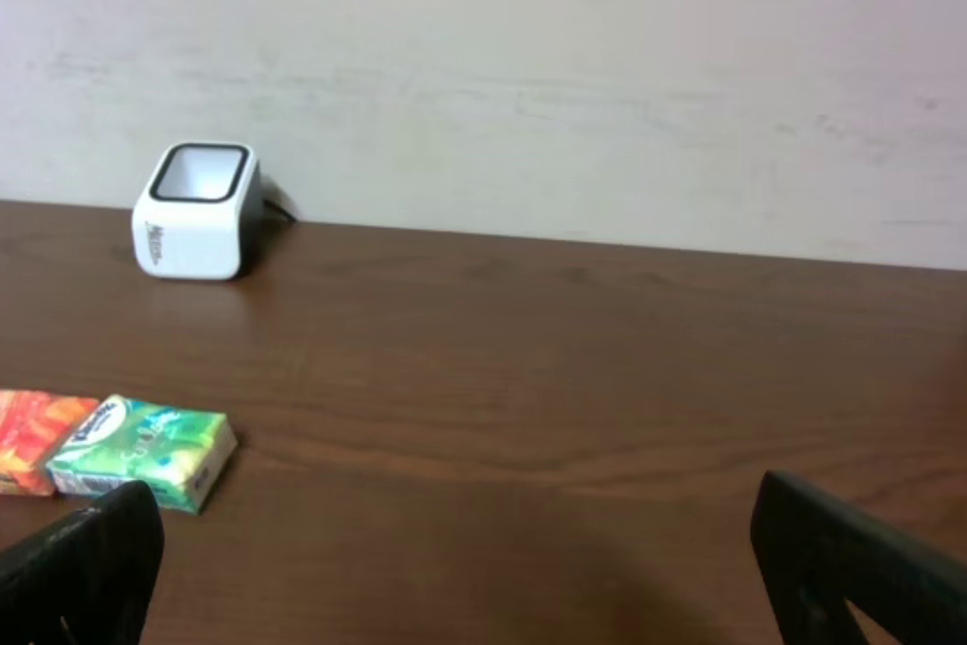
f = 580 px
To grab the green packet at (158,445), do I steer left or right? Left, judging by the image.
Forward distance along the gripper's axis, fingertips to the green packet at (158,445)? Estimated 16.2 cm.
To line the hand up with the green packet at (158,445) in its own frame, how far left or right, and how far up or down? It's 14.3 cm left and 10.4 cm down.
